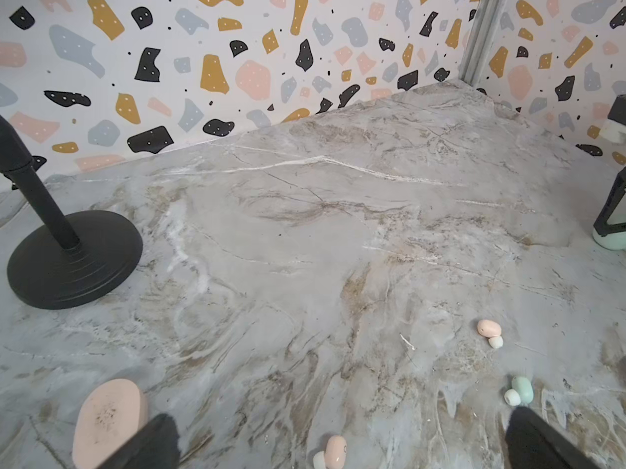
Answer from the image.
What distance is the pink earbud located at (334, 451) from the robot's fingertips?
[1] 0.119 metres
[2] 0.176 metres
2
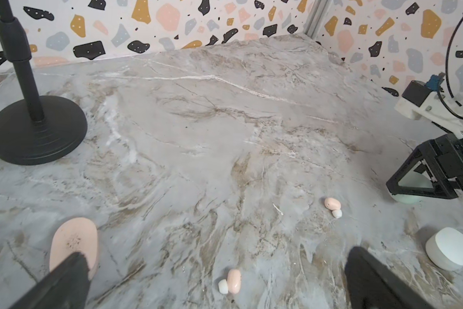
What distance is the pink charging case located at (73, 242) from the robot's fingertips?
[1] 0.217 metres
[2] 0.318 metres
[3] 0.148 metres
1
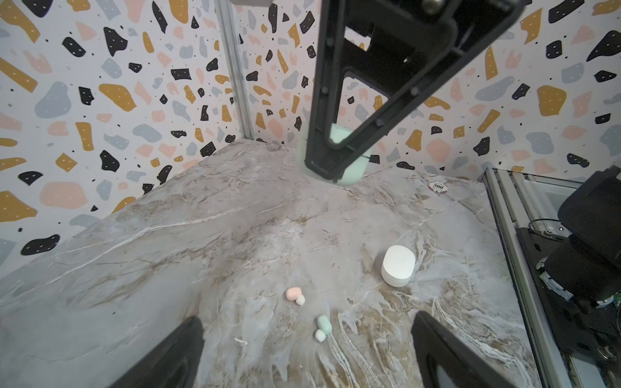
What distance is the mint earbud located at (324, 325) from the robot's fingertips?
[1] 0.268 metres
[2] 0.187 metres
2
